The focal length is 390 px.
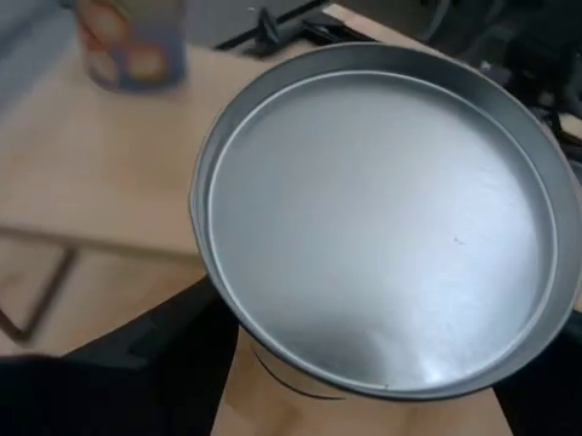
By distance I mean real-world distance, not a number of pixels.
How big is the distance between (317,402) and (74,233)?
0.694ft

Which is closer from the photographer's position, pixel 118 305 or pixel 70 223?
pixel 70 223

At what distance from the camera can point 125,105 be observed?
0.265 m

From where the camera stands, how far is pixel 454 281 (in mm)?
74

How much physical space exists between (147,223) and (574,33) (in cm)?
51.3

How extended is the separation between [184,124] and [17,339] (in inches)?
8.01

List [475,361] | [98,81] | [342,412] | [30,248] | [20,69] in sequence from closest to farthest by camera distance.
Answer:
1. [475,361]
2. [98,81]
3. [342,412]
4. [30,248]
5. [20,69]

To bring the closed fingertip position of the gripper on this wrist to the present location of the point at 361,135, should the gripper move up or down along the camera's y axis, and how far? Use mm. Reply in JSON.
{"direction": "up", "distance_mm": 38}

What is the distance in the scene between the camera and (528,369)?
0.074 meters

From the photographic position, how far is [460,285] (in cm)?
7.3

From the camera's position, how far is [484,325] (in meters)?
0.071

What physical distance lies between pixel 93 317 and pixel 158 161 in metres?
0.161

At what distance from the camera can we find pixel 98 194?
0.216 metres

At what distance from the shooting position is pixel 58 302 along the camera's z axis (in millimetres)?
328

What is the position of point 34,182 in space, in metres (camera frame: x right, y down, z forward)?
(-0.133, -0.019, 0.215)

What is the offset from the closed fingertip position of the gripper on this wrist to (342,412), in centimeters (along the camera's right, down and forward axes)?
(2.0, 13.1, 19.1)

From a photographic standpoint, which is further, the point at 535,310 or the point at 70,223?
the point at 70,223

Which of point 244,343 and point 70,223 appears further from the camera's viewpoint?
point 244,343

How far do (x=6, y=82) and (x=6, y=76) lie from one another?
0.170 feet

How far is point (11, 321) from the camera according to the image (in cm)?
28.4

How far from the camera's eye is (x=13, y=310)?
31.9cm

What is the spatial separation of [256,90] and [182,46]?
222 millimetres

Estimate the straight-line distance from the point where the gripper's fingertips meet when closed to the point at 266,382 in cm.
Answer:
23.0

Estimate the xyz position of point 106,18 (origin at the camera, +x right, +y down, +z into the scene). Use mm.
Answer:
(-105, -114, 234)

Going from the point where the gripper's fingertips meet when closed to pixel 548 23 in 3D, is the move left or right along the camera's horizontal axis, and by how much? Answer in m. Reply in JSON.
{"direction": "right", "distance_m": 0.291}

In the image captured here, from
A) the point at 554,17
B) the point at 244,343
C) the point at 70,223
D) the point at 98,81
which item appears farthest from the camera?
the point at 554,17

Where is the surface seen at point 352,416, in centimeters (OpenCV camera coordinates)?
(4.8, 15.4, 29.8)
